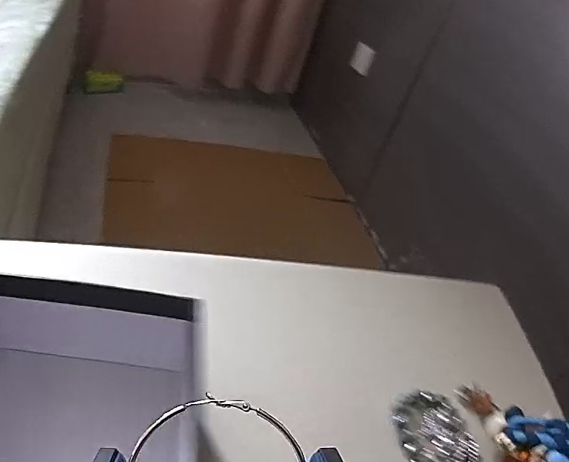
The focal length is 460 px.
Give me the direct distance from the spot at (532, 37) to the spot at (225, 74). I need it in centimeters. Just the number.
107.7
Give me the direct distance from the spot at (525, 312) to the spot at (31, 96). I need it in centimeters. Just the number.
87.1
Give me the direct distance from the spot at (386, 48) to the spot at (59, 103). I need it in centimeters. Just the number.
85.9
Identify the one closer to the camera: the spot at (225, 74) or the spot at (525, 312).
spot at (525, 312)
Depth reading at the spot at (386, 48), in centimeters? Just the number.
118.6
